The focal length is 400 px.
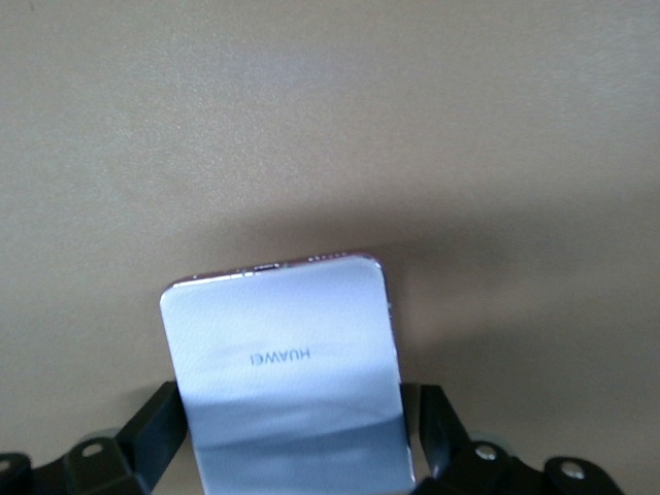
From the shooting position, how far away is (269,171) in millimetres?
141

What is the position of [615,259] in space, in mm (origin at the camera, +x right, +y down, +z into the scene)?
(104, 4, 146)

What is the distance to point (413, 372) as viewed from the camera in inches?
5.91

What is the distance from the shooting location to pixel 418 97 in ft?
0.453

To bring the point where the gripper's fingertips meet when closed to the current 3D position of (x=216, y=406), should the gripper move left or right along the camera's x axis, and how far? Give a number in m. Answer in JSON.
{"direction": "left", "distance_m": 0.027}

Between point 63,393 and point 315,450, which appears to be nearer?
point 315,450

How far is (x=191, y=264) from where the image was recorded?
144mm

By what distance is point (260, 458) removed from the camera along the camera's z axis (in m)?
0.130

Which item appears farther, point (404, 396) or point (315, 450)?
point (404, 396)

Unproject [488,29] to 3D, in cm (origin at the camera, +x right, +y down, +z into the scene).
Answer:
(5.3, -7.5, 13.5)

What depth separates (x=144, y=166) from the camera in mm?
140

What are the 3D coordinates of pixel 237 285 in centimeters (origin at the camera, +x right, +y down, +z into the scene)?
(-2.9, 1.1, 12.3)

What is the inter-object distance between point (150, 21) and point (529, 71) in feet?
0.431

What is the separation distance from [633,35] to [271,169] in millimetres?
133

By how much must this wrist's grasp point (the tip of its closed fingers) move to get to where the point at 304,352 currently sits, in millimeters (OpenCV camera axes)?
(2, -27, -38)

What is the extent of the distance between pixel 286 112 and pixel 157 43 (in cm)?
4.9

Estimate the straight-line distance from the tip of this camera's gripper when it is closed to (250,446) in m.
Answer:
0.038

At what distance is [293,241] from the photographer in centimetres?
14.4

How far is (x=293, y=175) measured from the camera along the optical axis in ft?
0.462

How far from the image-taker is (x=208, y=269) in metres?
0.145

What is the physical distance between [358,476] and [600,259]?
11.6cm

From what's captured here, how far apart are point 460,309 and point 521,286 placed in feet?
0.079

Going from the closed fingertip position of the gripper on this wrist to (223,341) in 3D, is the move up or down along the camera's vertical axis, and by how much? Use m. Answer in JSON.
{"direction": "up", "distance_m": 0.031}

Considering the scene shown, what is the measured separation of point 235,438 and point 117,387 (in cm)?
5.5

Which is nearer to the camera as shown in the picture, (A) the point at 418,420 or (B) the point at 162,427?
(B) the point at 162,427
